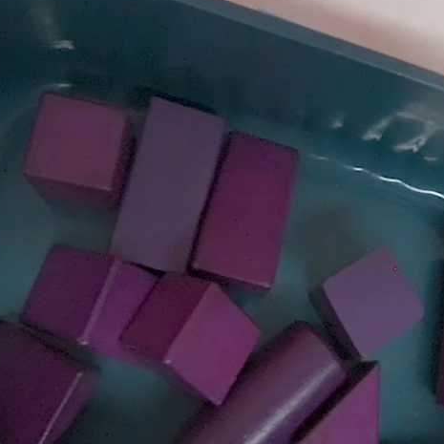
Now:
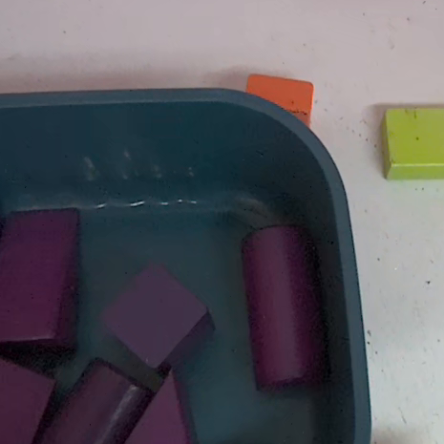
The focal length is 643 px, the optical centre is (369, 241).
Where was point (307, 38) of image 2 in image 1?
out of view
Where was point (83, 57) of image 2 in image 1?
out of view
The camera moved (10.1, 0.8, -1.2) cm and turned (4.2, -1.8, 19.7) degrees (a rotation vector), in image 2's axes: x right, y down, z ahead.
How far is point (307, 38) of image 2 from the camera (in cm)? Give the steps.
In image 1: out of view, so can't triangulate
Depth by eye: about 33.2 cm
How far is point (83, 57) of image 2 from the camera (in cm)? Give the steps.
In image 1: out of view, so can't triangulate
Depth by eye: about 31.1 cm
